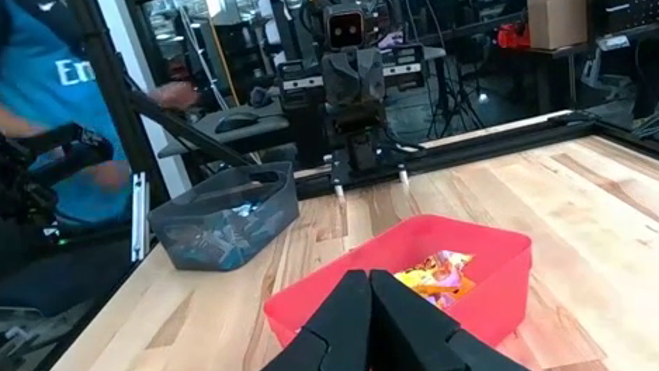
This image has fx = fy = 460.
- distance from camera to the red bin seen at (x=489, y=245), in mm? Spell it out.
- Three hundred seventy-seven millimetres.
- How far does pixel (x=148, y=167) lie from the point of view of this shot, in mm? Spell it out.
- Seven hundred fifty-seven millimetres.
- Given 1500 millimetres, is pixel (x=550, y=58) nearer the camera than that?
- No.
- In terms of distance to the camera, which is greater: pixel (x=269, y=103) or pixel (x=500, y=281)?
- Pixel (x=269, y=103).
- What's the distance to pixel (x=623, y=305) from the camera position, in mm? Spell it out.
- Three hundred forty-five millimetres.
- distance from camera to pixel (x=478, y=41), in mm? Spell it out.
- Three thousand four hundred ninety-nine millimetres.
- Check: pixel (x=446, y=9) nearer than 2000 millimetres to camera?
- No.
